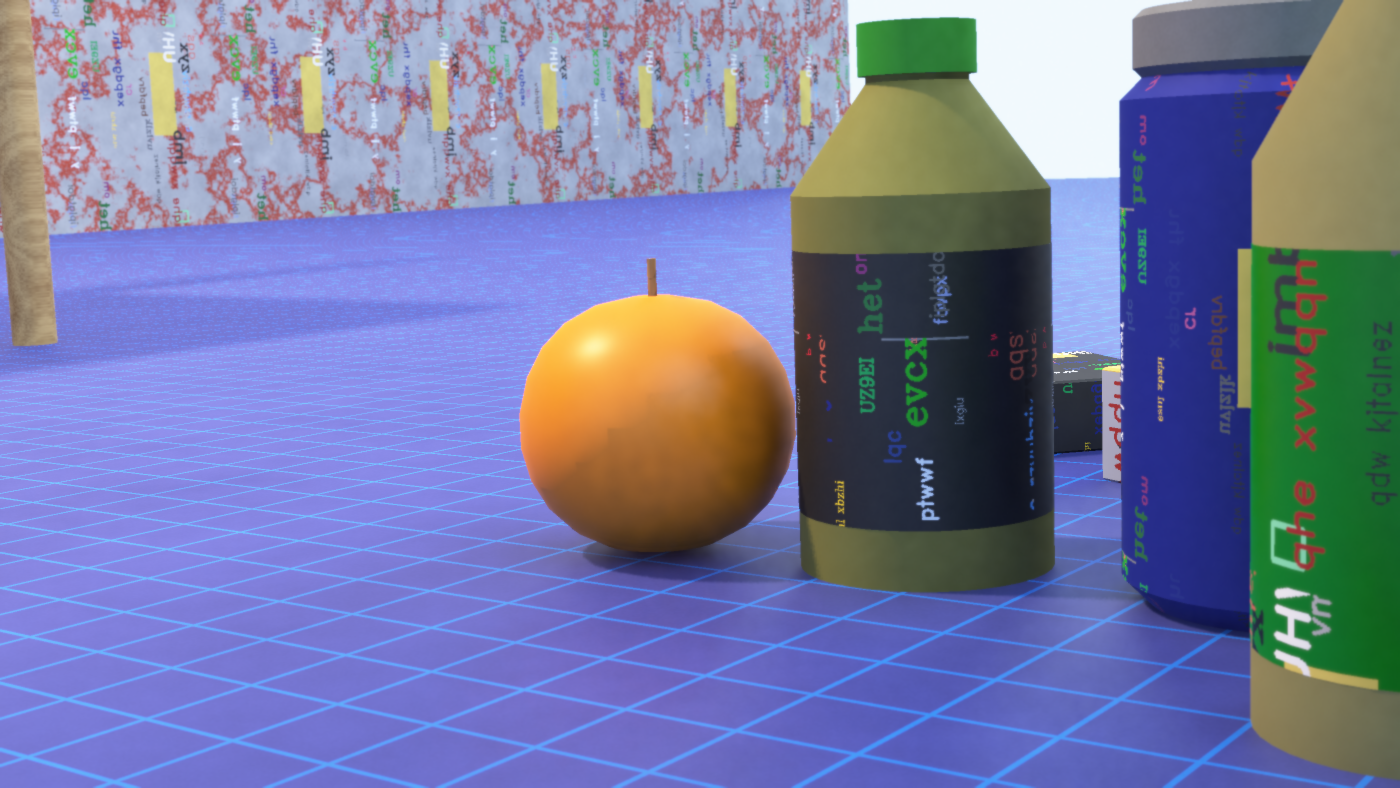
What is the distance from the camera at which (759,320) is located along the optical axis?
3.843 ft

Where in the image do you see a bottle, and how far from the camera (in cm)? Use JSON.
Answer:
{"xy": [923, 330], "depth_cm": 43.2}

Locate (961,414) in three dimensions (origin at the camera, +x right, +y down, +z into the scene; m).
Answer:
(0.062, 0.005, 0.435)

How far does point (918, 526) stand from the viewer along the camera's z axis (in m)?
0.438

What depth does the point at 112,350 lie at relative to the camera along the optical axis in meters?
1.128

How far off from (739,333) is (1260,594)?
0.188 m

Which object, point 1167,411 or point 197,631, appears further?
point 197,631

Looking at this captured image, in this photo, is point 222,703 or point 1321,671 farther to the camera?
point 222,703

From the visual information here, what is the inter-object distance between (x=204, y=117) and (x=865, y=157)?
139.61 inches

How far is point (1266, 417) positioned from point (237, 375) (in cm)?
73.3

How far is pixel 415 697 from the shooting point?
0.369 m

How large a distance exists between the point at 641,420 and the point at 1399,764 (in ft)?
0.698

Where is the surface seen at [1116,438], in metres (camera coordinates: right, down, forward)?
(0.130, 0.014, 0.570)

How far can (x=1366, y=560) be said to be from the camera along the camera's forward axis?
300 mm

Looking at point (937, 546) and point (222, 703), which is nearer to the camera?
point (222, 703)

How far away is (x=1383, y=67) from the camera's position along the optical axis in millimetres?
296

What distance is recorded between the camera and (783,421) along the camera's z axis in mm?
481

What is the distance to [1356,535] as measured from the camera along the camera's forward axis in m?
0.300
